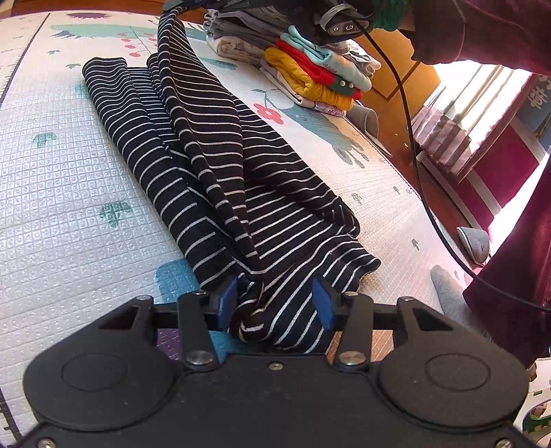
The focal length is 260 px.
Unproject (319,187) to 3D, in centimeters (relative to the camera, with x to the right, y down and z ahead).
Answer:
(4.7, -4.0, 27.4)

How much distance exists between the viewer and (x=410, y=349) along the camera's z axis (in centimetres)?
5.6

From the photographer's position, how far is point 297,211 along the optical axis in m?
0.26

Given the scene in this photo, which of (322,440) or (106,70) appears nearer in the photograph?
(322,440)

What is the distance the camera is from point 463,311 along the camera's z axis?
29.7 cm

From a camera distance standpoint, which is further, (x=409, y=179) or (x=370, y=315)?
(x=409, y=179)

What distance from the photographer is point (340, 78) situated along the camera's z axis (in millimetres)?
505

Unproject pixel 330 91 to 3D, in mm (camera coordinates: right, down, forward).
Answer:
(128, -306, 532)

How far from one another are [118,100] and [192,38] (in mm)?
525

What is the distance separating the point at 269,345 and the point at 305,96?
516 mm

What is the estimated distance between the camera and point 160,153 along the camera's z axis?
18.8 cm

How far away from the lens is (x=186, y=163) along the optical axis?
196 millimetres

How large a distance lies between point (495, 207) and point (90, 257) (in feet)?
4.32

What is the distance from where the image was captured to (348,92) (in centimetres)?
55.4

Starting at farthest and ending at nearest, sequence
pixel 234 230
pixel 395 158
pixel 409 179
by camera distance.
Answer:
pixel 395 158
pixel 409 179
pixel 234 230

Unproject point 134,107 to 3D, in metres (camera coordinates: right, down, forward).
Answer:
(-0.139, -0.115, 0.208)

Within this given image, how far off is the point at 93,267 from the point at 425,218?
597 millimetres

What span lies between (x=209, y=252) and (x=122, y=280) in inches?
2.39

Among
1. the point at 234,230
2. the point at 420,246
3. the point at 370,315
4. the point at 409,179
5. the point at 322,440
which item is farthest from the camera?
the point at 409,179

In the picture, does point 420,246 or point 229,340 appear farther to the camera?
point 420,246

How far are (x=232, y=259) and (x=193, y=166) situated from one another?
0.08 meters

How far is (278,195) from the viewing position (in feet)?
0.84

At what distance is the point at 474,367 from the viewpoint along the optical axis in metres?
0.04
